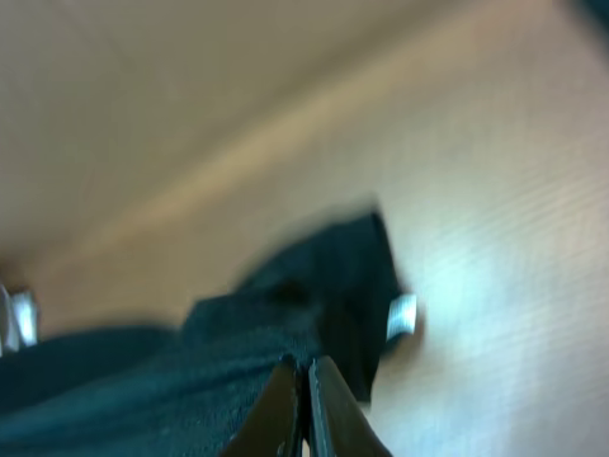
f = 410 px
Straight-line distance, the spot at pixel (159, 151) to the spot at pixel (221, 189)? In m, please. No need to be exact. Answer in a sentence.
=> The distance of the spot at pixel (159, 151) from the spot at pixel (221, 189) is about 0.10 metres.
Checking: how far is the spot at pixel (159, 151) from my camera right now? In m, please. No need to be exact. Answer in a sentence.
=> The camera's distance to the spot at pixel (159, 151) comes out to 0.58 metres.
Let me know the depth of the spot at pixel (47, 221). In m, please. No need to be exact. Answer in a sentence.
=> The camera is separated from the spot at pixel (47, 221) by 0.63 metres.
